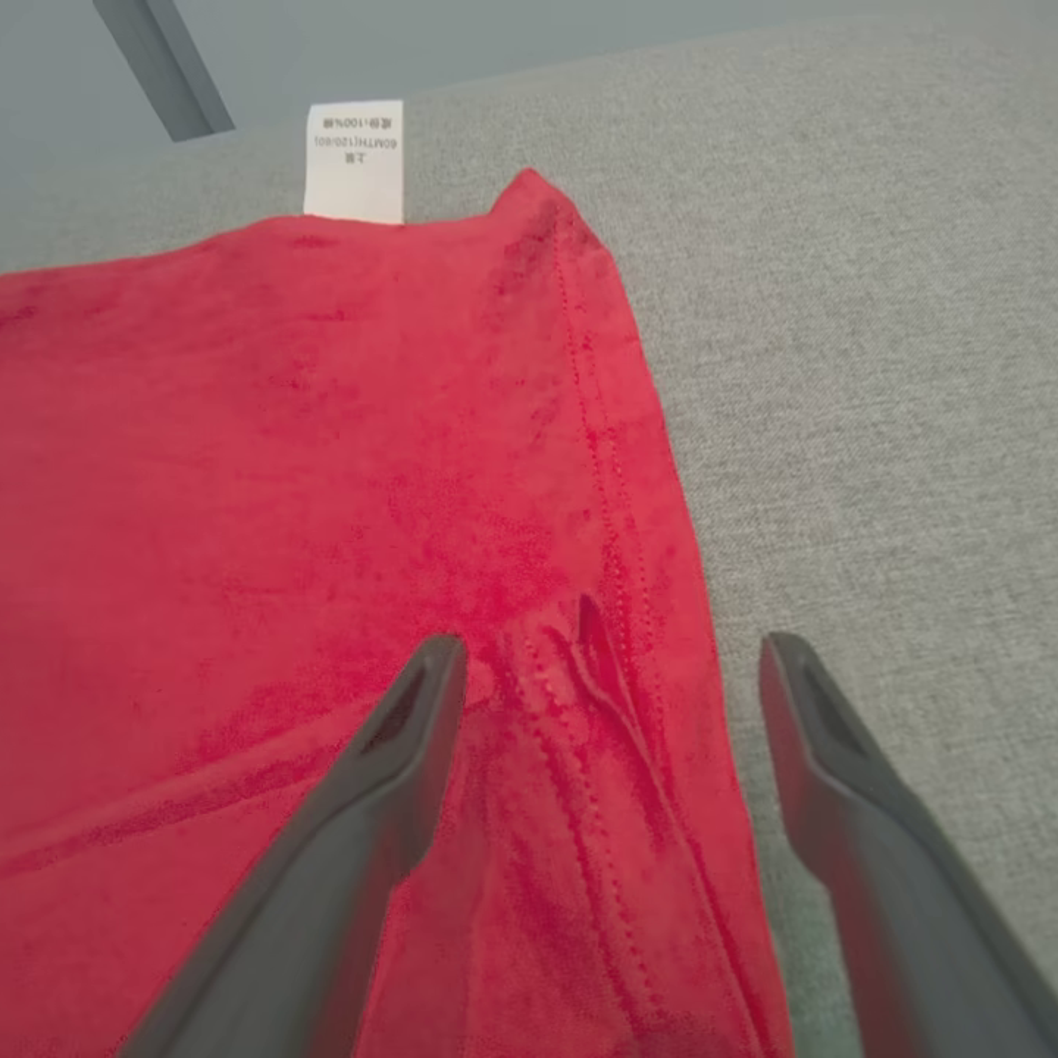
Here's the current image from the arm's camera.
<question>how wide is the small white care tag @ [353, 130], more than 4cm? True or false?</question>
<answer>false</answer>
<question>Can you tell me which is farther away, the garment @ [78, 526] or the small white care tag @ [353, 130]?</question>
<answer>The small white care tag is the more distant one.</answer>
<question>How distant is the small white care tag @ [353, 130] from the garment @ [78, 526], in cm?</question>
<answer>My estimate is 12.0cm.</answer>
